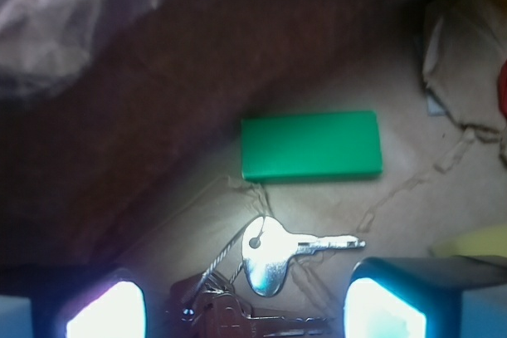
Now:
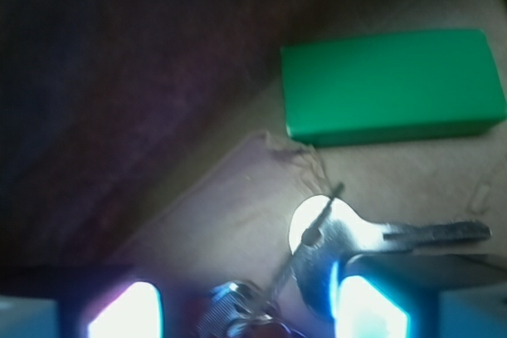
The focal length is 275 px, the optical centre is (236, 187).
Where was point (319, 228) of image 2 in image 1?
[260, 237]
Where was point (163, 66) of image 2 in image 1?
[165, 130]
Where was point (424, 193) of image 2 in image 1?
[329, 217]
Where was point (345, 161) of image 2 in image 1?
[281, 194]
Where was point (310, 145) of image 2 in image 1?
[258, 184]
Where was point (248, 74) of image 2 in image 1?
[221, 132]
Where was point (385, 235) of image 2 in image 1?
[299, 243]
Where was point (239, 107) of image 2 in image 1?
[215, 154]
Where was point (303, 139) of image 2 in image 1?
[253, 180]
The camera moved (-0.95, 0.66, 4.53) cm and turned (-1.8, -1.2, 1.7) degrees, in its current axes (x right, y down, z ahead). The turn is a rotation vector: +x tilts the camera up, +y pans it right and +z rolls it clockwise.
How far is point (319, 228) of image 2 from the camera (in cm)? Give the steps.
Same point in image 1: (260, 237)
Lens distortion: small
Corrected for the turn = (260, 237) rotated by (1.8, 1.2, -1.7) degrees = (267, 227)
Parallax in x = 267 - 319 = -52 px
Pixels from centre = 267 - 236 = 31 px
Depth = (focal length × move right - pixels from centre × move ahead) / parallax = (275 × (-0.95) - 31 × 4.53) / (-52) = (-261.25 - 140.43) / (-52) = -401.68 / (-52) = 7.7 cm
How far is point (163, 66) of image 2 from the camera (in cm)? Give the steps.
Same point in image 1: (165, 130)
Lens distortion: small
Corrected for the turn = (165, 130) rotated by (1.8, 1.2, -1.7) degrees = (169, 123)
Parallax in y = 123 - 66 = 57 px
Pixels from centre = 123 - 187 = -64 px
Depth = (focal length × move down - pixels from centre × move ahead) / parallax = (275 × 0.66 - (-64) × 4.53) / 57 = (181.5 - (-289.92)) / 57 = 471.42 / 57 = 8.3 cm
